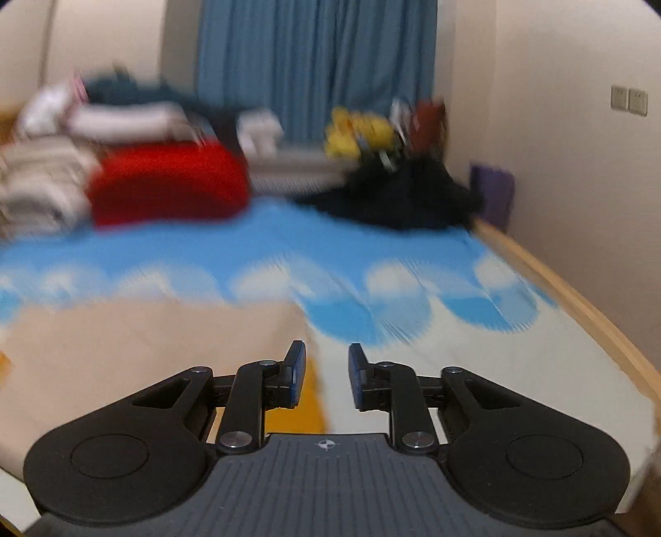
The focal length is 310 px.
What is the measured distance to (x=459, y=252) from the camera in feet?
2.850

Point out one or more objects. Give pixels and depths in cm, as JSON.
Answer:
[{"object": "plain cream wall", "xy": [558, 124], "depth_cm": 87.7}, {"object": "bed", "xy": [517, 339], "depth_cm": 51.7}]

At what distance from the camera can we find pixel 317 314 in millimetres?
579

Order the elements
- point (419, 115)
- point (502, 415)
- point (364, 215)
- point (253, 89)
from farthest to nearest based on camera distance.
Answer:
1. point (253, 89)
2. point (419, 115)
3. point (364, 215)
4. point (502, 415)

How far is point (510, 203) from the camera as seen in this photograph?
1260 millimetres

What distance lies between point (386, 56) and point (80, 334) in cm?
223.0

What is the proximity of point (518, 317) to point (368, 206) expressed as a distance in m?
0.632

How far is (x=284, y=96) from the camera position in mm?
1790

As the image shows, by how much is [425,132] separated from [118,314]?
4.784 feet

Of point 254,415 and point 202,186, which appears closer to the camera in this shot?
point 254,415

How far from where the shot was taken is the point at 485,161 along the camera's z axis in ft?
4.603

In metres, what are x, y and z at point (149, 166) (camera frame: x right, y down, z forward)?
(-0.570, -0.351, 0.818)

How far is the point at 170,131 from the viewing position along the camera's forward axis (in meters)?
0.864

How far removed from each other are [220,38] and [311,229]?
1645mm

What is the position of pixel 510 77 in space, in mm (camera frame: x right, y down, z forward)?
(883, -973, 1082)

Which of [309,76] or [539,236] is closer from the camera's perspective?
[539,236]

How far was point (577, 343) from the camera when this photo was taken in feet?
1.611

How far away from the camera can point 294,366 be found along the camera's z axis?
104 millimetres
